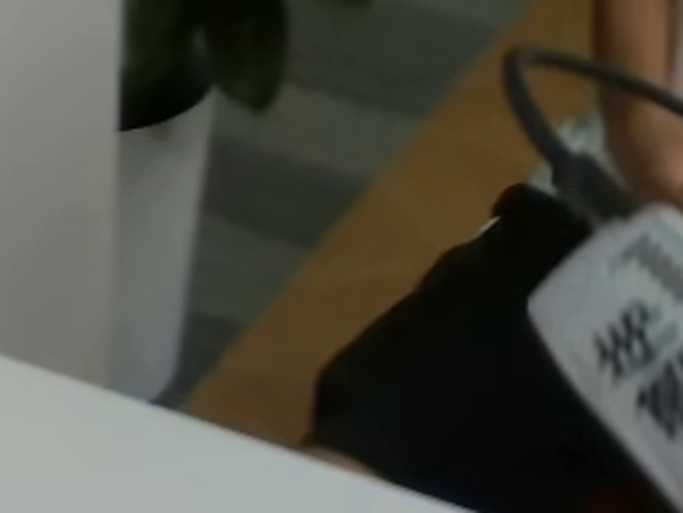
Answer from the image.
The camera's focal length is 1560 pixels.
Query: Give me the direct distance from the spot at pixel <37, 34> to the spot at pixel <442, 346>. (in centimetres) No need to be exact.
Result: 41 cm
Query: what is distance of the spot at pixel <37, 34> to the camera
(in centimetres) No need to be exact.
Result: 98 cm
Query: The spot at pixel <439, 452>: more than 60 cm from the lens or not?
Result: yes
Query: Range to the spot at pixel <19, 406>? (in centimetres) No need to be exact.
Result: 71 cm
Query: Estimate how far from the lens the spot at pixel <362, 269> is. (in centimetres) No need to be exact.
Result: 224 cm
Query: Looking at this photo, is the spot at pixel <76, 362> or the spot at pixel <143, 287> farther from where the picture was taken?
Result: the spot at pixel <143, 287>
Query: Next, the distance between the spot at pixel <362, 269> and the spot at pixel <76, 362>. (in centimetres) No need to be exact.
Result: 104 cm
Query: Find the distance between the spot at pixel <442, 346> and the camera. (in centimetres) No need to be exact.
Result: 122 cm
